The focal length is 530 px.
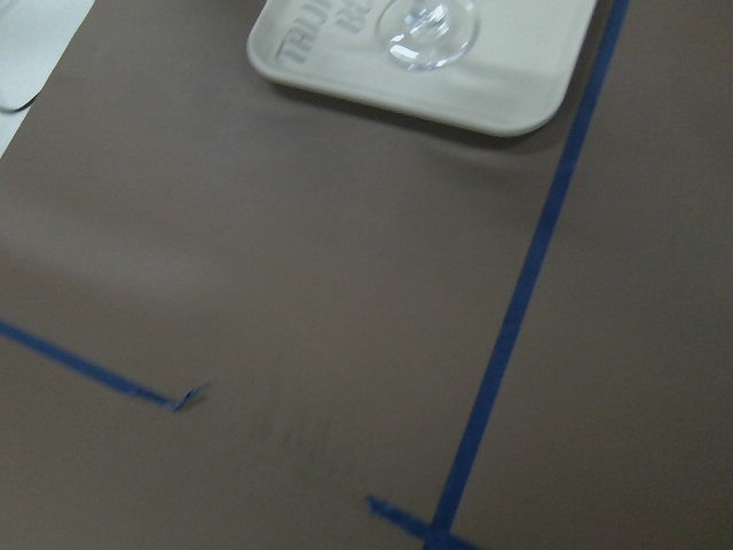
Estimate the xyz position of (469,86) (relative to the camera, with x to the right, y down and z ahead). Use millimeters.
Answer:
(67, -126, 349)

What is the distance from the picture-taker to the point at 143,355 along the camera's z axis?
1.115 feet

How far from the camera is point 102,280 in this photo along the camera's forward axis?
1.188ft

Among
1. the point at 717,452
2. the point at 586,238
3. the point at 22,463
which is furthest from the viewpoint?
the point at 22,463

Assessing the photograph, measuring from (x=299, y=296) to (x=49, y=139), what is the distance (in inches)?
9.68

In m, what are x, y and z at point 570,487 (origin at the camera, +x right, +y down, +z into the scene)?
(0.105, 0.107, 0.273)

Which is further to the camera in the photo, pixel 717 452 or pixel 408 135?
pixel 408 135

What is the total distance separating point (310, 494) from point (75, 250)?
0.236 meters

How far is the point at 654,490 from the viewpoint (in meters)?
0.266

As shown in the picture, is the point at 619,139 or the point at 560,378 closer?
the point at 560,378

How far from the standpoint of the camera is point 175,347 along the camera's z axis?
0.338m

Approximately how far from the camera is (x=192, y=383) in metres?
0.328

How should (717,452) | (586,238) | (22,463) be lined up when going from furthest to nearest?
(22,463)
(586,238)
(717,452)

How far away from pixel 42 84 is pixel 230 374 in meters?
0.307

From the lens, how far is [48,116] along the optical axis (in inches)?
16.33

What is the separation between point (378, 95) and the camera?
35.9cm

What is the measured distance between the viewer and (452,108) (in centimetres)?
34.6

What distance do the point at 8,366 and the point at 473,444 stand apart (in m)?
0.308

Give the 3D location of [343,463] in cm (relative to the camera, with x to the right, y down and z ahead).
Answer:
(-1.3, 10.4, 29.8)

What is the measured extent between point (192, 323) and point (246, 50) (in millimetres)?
207

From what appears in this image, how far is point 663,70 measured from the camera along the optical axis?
32.8cm

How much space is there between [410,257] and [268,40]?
0.198 metres
